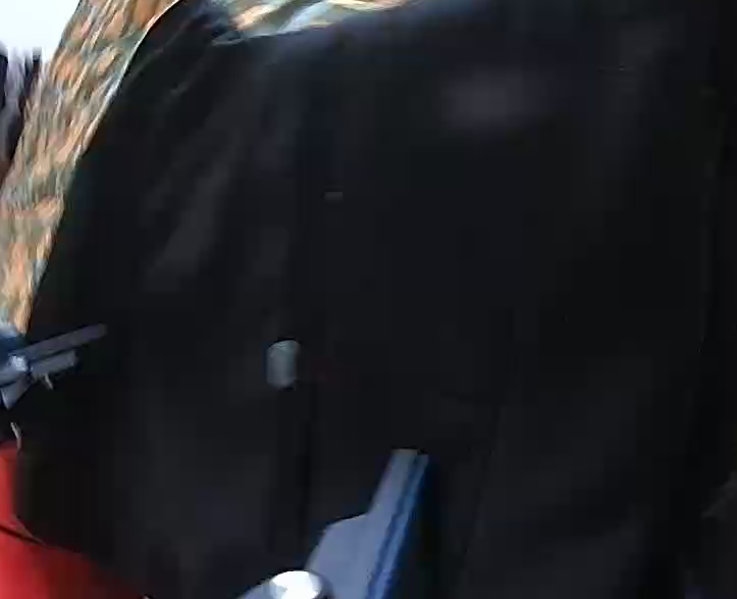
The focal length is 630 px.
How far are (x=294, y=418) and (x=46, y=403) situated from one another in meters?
0.181

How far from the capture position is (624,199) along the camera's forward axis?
0.086m

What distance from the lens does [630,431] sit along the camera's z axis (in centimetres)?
8.4

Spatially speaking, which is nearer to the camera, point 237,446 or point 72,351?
point 237,446

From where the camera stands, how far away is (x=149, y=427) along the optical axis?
227mm

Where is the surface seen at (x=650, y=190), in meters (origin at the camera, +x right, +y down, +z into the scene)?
(0.041, -0.016, 0.084)

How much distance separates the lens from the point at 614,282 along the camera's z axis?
0.088 m

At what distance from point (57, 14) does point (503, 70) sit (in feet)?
7.327

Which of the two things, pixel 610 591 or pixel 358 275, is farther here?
pixel 358 275

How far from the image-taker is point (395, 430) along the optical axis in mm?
127

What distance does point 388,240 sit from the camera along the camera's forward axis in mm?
126

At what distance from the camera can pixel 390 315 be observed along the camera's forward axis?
127mm

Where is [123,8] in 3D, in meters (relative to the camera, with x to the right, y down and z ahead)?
(-0.318, -0.341, 0.667)

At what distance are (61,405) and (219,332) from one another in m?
0.139

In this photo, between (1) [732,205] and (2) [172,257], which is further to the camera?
(2) [172,257]

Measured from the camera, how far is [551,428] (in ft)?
0.300

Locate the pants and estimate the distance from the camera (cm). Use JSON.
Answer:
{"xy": [472, 217], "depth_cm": 10.8}
